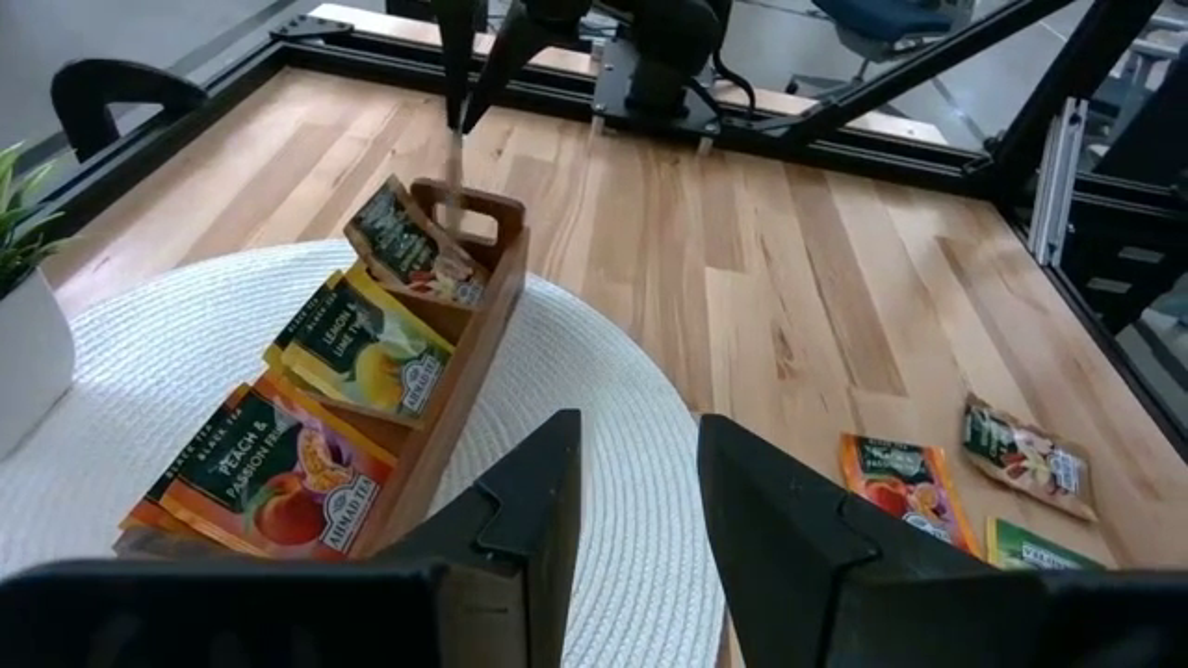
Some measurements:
1. If the two vertical halves of the frame changed places, would the orange peach tea sachet at column 897, row 474 be found to the right of the centre line?
no
2. Which way, right or left in the camera view, would the green-yellow lemon sachet at column 364, row 351 need to slide to close the horizontal gap with the orange peach tea sachet at column 897, row 474?
right
3. Scanning this photo from top to bottom, which do you reach first, the green-yellow lemon sachet at column 364, row 351 or the orange peach tea sachet at column 897, row 474?
the green-yellow lemon sachet
4. Which way, left or right, is the wrong direction to pan the camera to centre the green-yellow lemon sachet at column 364, row 351?
right
